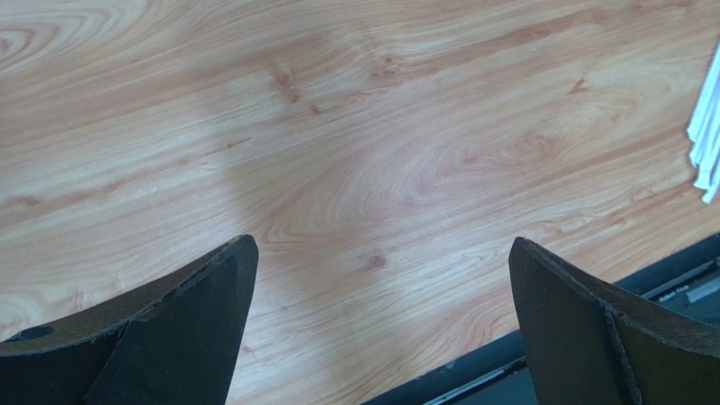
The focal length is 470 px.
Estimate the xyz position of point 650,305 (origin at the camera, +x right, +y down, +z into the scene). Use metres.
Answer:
(0.059, 0.021, 0.091)

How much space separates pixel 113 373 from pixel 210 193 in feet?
1.054

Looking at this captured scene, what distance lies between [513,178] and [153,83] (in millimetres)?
324

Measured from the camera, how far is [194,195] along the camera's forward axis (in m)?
0.381

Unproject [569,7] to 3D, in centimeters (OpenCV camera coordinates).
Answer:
(20.7, -19.2, 44.0)

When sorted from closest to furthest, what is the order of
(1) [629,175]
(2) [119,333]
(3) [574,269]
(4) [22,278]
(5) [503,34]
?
(2) [119,333], (3) [574,269], (4) [22,278], (5) [503,34], (1) [629,175]

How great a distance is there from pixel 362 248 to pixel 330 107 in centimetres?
12.5

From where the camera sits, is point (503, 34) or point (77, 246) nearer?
point (77, 246)

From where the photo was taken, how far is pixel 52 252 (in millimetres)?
363

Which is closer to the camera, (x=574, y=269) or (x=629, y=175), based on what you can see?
(x=574, y=269)

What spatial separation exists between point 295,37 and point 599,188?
0.329 metres

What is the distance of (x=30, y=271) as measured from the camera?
36.1 centimetres

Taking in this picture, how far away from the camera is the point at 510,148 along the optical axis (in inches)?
17.17

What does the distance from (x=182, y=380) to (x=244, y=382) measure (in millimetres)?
325

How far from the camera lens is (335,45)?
0.397 meters

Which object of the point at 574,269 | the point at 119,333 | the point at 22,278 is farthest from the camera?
the point at 22,278

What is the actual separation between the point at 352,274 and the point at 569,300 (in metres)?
0.319

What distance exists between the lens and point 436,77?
0.417 m

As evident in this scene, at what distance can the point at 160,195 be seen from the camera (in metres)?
0.376

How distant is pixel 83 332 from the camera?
7.8 centimetres

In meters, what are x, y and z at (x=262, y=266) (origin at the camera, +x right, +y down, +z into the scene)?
(-0.081, 0.053, 0.395)

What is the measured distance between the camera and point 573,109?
447mm

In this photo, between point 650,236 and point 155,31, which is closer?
point 155,31
